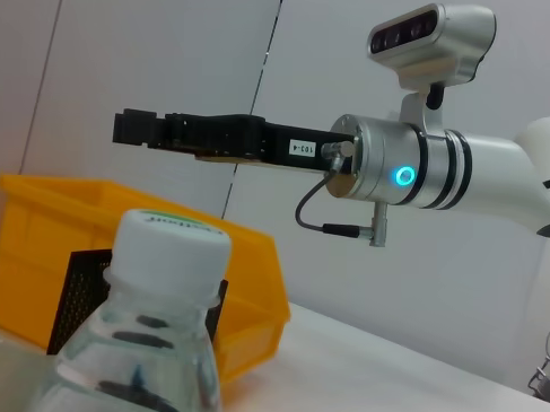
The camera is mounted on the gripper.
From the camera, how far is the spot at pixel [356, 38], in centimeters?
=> 90
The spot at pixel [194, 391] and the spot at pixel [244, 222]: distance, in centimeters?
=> 77
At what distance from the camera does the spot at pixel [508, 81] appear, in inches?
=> 33
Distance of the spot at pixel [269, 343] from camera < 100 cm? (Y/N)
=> Y
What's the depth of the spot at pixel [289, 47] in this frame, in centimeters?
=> 92
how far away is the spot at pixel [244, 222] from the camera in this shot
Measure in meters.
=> 0.96
